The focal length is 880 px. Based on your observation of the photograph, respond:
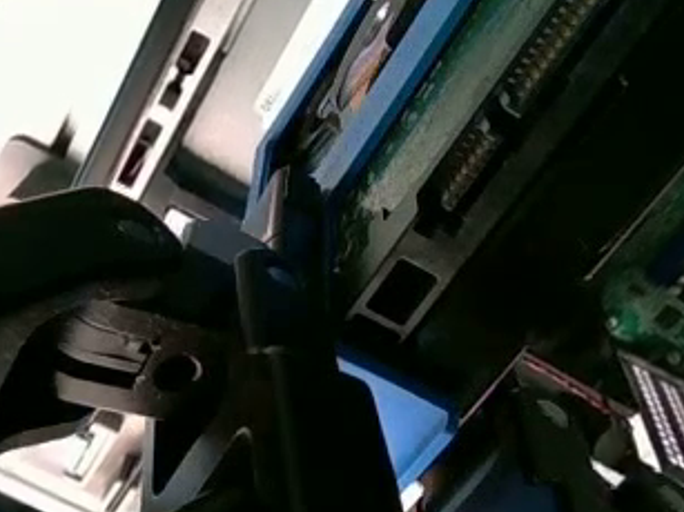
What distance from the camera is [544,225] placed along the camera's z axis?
0.388 ft

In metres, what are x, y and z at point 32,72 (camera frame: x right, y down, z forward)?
(-0.161, -0.095, 0.457)

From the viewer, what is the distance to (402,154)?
0.13 meters

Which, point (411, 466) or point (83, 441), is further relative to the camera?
point (83, 441)

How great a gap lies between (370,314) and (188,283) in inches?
1.04

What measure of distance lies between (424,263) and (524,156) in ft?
0.06

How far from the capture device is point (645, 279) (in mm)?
478

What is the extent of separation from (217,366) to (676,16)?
2.73 inches

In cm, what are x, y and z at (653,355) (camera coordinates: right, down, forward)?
(17.5, 5.6, 49.9)

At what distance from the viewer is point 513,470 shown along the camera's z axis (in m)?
0.12

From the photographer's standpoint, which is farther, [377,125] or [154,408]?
[377,125]

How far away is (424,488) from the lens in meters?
0.13

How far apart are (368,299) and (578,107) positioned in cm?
3.7

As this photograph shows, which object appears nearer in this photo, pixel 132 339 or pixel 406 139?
pixel 132 339

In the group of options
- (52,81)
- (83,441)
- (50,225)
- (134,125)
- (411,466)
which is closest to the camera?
(50,225)

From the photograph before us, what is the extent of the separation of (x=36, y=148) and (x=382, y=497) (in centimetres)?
43.2

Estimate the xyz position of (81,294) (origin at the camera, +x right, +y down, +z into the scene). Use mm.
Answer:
(-29, 4, 97)

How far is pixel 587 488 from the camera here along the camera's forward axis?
4.15 inches

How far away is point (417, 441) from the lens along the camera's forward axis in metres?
0.13

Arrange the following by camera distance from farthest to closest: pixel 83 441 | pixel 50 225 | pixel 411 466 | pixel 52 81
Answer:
pixel 83 441 > pixel 52 81 > pixel 411 466 > pixel 50 225

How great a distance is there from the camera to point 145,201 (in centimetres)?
30.4

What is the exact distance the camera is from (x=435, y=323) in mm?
124

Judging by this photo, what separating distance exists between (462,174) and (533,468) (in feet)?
0.13
